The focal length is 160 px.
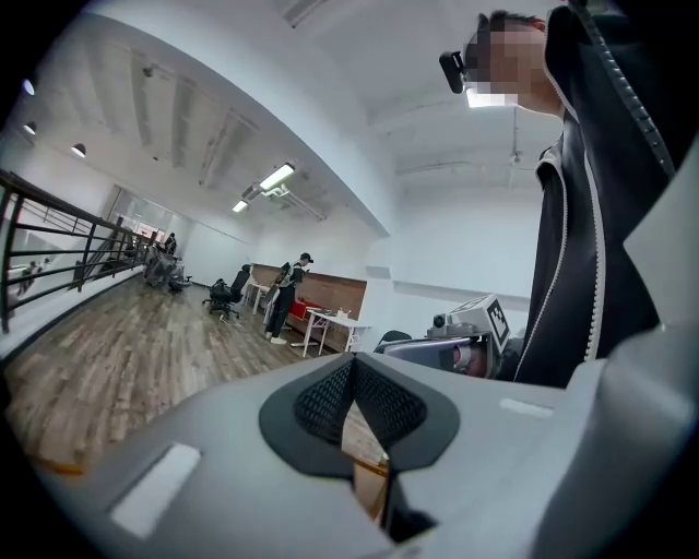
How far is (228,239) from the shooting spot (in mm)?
4782

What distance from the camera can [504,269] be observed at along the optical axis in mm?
1588

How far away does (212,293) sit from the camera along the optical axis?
3032mm

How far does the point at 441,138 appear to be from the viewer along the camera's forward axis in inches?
65.23

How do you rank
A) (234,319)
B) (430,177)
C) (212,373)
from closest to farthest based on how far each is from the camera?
(212,373) < (430,177) < (234,319)

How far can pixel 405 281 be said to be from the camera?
2.282 m

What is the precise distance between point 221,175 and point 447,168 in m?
5.513

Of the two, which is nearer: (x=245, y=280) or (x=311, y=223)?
(x=245, y=280)

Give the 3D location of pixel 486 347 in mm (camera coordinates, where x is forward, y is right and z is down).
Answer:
(153, 159, 87)

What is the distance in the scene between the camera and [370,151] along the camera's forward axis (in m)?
1.826

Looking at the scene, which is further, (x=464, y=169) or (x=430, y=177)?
(x=430, y=177)

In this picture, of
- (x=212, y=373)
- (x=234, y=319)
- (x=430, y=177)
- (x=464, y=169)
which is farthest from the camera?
(x=234, y=319)

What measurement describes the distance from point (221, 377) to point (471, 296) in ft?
9.589

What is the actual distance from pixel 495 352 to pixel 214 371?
77.99 inches

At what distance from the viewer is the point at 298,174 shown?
2.928 meters

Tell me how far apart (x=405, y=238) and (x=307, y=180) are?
2.325 meters

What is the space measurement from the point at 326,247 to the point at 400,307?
2029mm

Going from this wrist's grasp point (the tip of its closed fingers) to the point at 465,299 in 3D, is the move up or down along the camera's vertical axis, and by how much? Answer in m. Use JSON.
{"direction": "down", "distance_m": 0.282}

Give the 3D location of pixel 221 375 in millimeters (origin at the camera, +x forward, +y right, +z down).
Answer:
(1170, -1232, 959)

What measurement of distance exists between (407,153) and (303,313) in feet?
9.768

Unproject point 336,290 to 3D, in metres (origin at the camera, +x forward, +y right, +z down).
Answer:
(3.102, -0.278, 0.324)

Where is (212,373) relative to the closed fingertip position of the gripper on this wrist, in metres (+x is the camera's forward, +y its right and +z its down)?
(1.012, -1.306, 0.883)

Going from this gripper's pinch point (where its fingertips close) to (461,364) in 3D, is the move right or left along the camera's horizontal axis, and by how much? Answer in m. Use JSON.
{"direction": "right", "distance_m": 0.113}

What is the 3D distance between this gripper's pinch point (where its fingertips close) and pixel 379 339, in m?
2.349

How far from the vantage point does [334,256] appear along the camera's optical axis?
329.8cm

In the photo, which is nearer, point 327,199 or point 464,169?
point 464,169

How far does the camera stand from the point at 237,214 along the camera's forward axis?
4875mm
